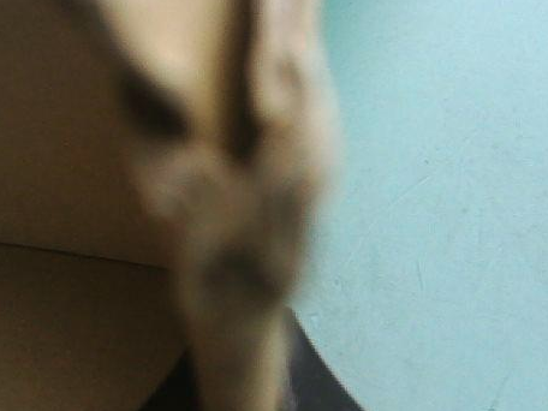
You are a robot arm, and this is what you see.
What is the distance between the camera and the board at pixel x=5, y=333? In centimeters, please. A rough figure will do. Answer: Close to 20 cm.
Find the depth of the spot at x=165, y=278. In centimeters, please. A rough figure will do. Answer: About 22 cm from the camera.
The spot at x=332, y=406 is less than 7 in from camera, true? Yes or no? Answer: yes
